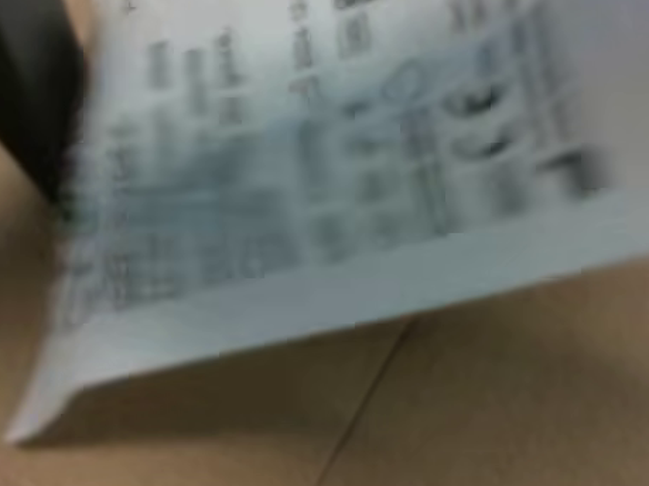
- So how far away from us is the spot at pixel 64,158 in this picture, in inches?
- about 4in
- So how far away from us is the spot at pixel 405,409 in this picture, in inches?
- about 4in
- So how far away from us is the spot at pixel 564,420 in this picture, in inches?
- about 4in
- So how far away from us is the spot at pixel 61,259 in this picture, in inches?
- about 4in
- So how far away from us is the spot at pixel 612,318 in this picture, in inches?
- about 4in
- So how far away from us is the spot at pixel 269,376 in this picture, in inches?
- about 4in
